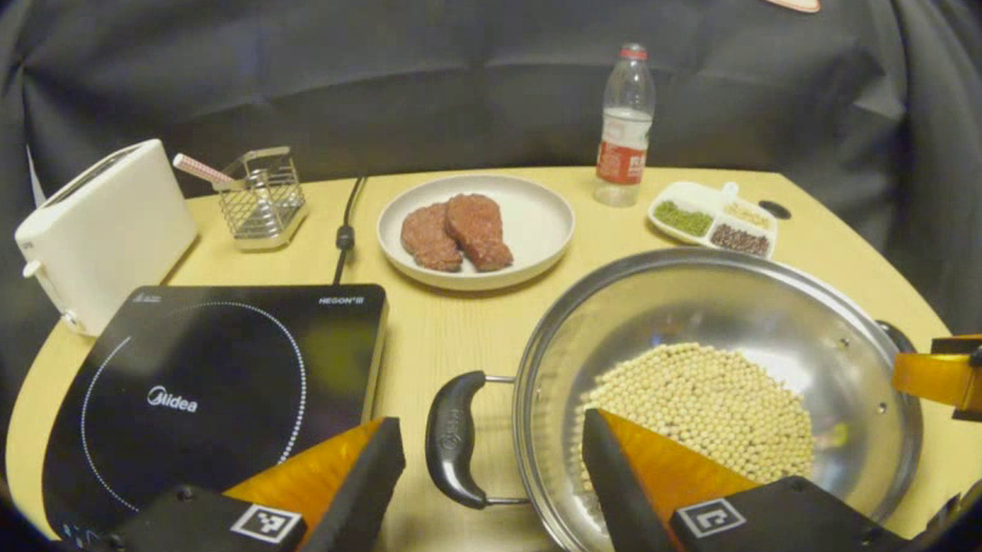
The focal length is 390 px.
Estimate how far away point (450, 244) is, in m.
0.375
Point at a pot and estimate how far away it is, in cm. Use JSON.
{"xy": [775, 323], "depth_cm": 23.1}
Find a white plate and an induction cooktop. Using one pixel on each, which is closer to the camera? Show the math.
White plate: pixel (532, 232), depth ≈ 39.9 cm
Induction cooktop: pixel (217, 390), depth ≈ 18.2 cm
Compare the depths: 18.2 < 39.9
Answer: induction cooktop
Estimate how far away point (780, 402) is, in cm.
19.6
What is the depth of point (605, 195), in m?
0.452
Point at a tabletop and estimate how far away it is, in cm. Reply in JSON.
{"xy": [460, 347], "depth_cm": 28.8}
